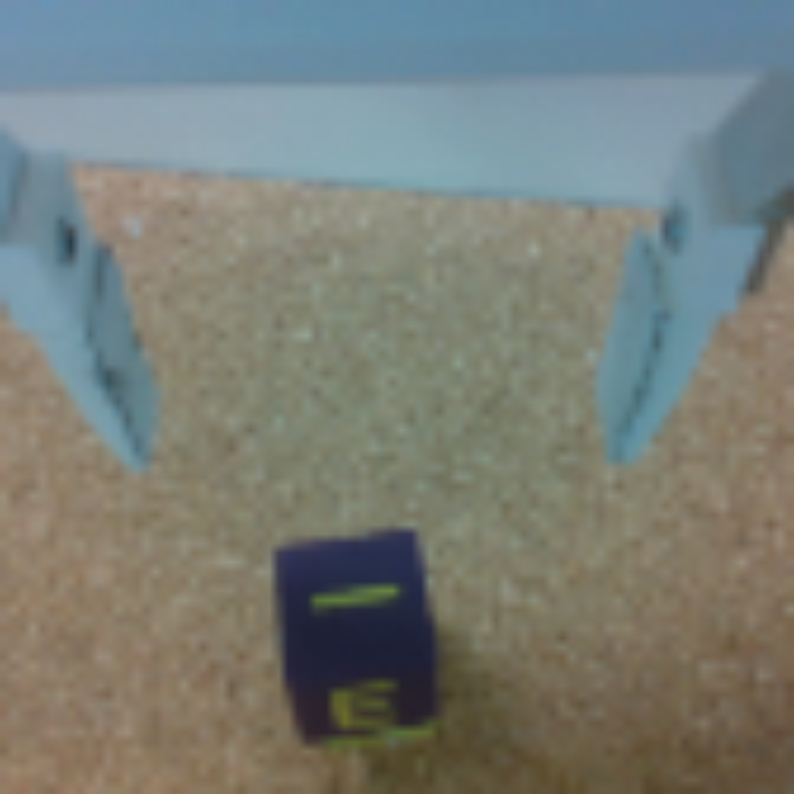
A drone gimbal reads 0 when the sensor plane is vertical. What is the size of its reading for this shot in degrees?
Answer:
50
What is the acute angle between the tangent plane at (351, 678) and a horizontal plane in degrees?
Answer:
55
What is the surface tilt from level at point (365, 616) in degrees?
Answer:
17
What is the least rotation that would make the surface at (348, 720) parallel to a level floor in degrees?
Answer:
90
